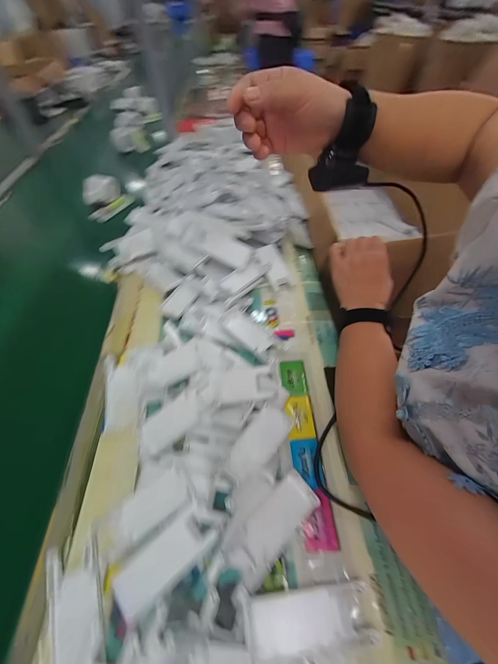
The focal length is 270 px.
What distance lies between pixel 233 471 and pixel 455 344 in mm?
238

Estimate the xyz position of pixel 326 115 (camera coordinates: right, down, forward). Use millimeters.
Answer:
(79, -221, 278)

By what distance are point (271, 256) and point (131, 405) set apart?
326 mm

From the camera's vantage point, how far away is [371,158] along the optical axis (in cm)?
32.6

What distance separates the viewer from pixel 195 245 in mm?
452

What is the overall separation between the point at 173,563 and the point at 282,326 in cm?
30.2

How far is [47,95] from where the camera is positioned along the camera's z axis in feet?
3.760

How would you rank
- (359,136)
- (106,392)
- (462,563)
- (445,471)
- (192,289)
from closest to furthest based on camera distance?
1. (462,563)
2. (445,471)
3. (359,136)
4. (106,392)
5. (192,289)

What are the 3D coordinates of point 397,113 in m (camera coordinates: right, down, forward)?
(0.160, -0.236, 0.294)

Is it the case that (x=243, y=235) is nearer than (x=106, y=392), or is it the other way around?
(x=106, y=392)

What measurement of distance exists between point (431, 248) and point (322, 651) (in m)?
0.513

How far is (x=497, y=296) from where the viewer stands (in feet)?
0.706

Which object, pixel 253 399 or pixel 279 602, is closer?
pixel 279 602

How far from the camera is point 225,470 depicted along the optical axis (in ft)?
0.906

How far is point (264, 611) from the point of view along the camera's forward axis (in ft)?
0.733

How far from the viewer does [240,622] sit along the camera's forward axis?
0.750 feet

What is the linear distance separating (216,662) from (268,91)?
477 millimetres

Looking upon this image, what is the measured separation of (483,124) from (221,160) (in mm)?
485

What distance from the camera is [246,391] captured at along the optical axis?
1.054 ft

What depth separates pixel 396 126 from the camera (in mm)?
301

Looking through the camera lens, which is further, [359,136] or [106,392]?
[106,392]

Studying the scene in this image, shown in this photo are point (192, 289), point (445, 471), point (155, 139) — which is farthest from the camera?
point (155, 139)

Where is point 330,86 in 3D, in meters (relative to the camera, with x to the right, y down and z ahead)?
(0.082, -0.247, 0.274)
